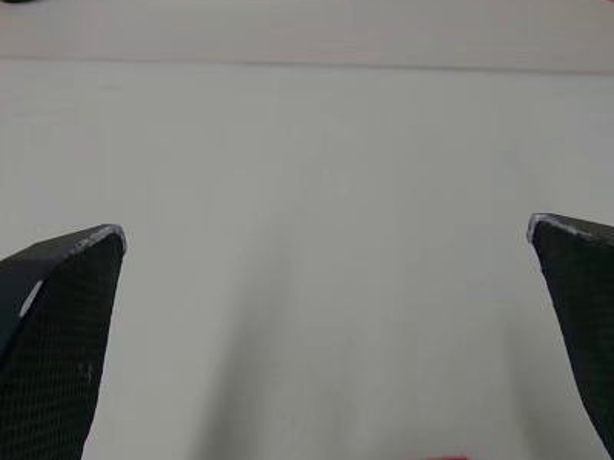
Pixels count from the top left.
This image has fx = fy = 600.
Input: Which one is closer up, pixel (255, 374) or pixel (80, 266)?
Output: pixel (80, 266)
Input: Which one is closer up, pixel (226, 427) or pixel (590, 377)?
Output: pixel (590, 377)
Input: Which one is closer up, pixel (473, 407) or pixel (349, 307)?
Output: pixel (473, 407)
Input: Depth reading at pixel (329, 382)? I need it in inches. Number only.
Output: 6.2
